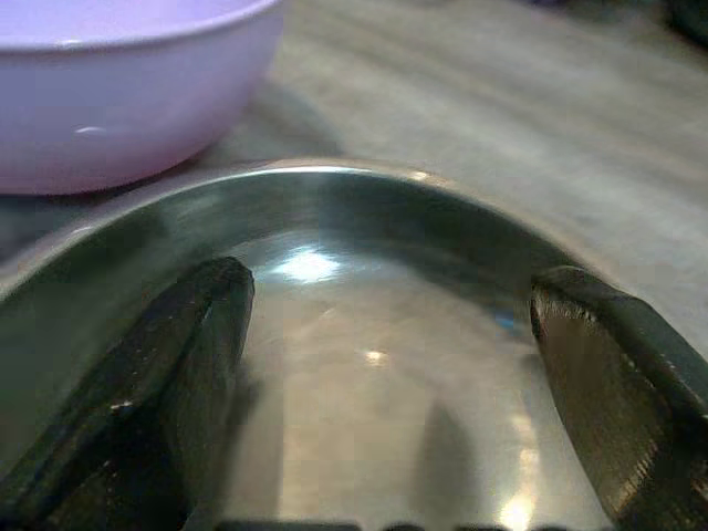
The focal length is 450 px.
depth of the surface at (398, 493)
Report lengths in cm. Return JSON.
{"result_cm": 10.0}

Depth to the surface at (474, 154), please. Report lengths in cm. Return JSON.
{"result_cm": 19.5}

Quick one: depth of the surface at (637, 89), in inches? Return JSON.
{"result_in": 11.3}

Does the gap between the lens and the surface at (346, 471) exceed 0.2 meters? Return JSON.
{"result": false}

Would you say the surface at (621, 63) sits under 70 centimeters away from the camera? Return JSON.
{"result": true}

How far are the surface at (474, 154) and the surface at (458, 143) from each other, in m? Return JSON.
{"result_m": 0.009}

